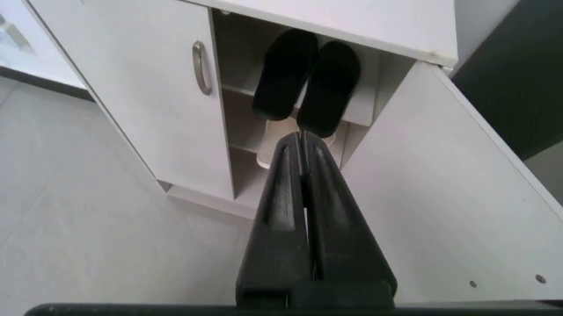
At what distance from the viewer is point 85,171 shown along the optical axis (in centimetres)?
103.3

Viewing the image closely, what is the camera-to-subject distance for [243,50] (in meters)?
0.600

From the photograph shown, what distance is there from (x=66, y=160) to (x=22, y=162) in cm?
15.2

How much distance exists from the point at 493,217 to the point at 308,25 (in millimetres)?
310

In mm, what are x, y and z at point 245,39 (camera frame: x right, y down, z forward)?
(-68, -243, 602)

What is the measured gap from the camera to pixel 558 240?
0.826 feet

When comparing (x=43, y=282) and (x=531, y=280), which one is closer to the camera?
(x=531, y=280)

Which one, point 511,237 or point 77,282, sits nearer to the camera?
point 511,237

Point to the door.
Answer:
(440,202)

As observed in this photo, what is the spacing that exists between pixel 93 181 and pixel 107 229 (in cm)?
19.5

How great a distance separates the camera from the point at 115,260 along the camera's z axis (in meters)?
0.895

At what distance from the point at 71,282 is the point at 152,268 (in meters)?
0.240

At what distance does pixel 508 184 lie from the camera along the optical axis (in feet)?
0.926

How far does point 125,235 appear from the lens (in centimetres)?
93.3

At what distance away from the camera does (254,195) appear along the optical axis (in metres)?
0.885

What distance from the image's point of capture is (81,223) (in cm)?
94.5

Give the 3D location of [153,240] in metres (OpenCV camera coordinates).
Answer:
(-0.403, 0.274, 0.929)

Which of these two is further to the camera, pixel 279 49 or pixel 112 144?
pixel 112 144
